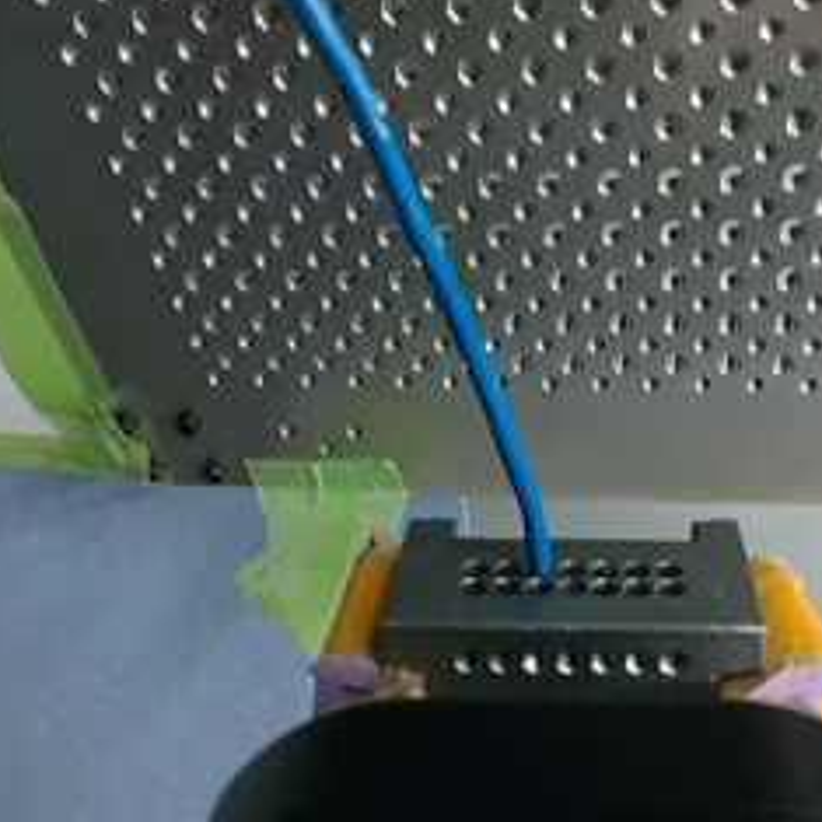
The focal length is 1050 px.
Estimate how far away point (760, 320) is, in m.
0.380
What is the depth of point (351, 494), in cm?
48.0
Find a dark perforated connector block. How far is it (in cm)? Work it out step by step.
Location: (641, 624)
Opposite edges: (386, 610), (757, 610)
Size in the image = 757 − 386 = 371 px
True size ≈ 4.0 cm
Distance from the camera = focal length × true size ÷ size in the image = 1050 × 4.0 ÷ 371 = 11.3 cm
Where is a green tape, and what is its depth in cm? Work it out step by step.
Location: (337, 498)
Opposite edges: (310, 652), (329, 464)
Size in the image = √((329 − 310)² + (652 − 464)²) = 189 px
True size ≈ 8.4 cm
Distance from the camera = focal length × true size ÷ size in the image = 1050 × 8.4 ÷ 189 = 46.7 cm
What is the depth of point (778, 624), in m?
0.120
